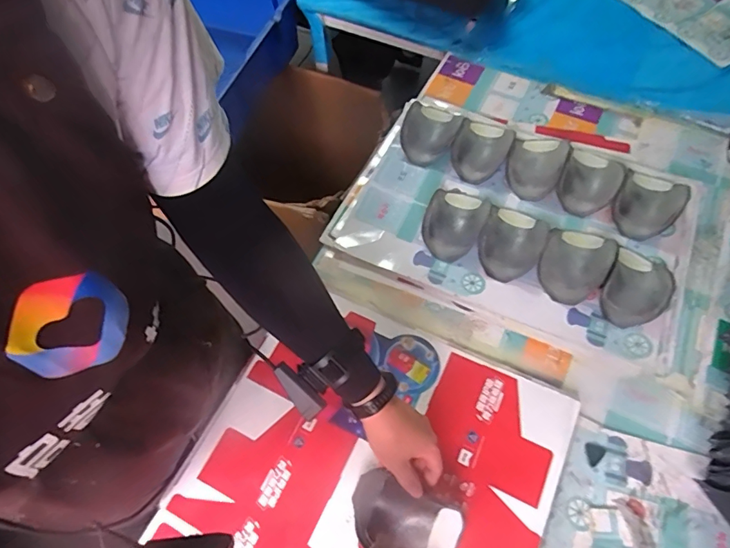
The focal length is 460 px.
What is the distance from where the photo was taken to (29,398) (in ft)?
0.964

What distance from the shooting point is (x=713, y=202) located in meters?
0.868

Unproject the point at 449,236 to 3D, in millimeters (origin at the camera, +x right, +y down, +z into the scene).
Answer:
(149, -66, 813)

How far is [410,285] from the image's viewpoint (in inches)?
30.74

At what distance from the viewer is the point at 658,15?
1.124m

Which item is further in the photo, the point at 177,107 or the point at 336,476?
the point at 336,476

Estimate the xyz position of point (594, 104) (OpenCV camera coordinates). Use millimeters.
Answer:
(481, -356, 974)

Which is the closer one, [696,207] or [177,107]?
[177,107]

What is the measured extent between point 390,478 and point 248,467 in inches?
8.04

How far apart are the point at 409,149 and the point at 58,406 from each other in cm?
73.4

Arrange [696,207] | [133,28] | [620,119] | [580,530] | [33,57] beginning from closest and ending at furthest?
[33,57] → [133,28] → [580,530] → [696,207] → [620,119]

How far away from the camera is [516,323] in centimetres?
74.5

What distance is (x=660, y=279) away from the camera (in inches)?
29.66

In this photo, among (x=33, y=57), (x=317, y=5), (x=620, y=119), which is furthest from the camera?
(x=317, y=5)

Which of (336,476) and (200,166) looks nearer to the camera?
(200,166)

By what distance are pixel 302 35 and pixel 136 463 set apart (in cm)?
140.9

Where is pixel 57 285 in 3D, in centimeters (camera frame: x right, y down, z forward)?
(-18.6, 0.7, 27.3)

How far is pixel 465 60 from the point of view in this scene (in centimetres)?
106.4

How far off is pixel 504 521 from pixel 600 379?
25.5 centimetres

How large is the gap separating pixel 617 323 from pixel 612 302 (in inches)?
1.31

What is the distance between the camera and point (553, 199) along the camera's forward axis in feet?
2.793

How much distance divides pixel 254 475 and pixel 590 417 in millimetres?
490

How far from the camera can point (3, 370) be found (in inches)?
10.76
